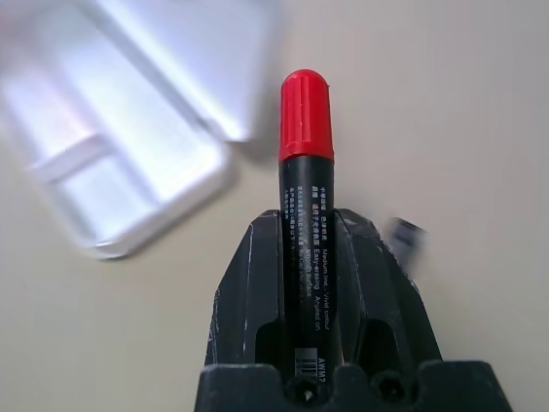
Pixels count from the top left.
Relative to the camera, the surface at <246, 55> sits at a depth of 247 mm.
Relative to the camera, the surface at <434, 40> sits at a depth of 267 mm.
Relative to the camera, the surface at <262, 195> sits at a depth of 211 mm.
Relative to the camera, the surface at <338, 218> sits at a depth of 115 mm.
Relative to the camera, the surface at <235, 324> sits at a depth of 82 mm.
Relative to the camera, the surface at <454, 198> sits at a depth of 212 mm.
